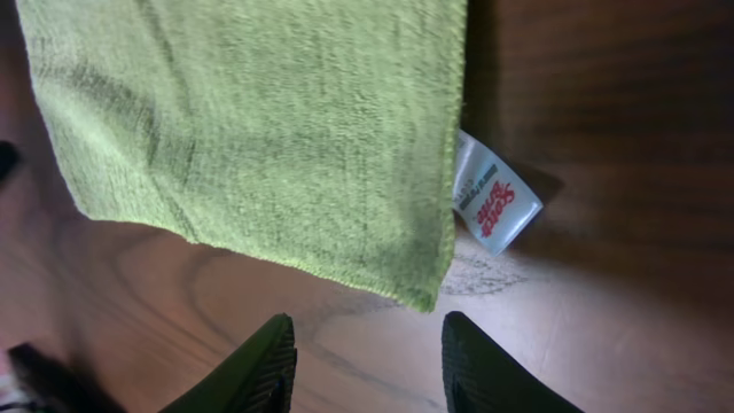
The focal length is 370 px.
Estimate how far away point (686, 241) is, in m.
0.09
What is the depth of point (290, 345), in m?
0.10
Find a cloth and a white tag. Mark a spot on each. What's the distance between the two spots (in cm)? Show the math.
Cloth: at (250, 116), depth: about 15.0 cm
White tag: at (498, 204), depth: about 10.5 cm
Gap across the image: about 9.1 cm
Depth gap = 15.0 - 10.5 = 4.5 cm
Straight-line distance = sqrt(gap across the image^2 + depth gap^2) = sqrt(9.1^2 + 4.5^2) = 10.2 cm
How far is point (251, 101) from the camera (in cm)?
14.7
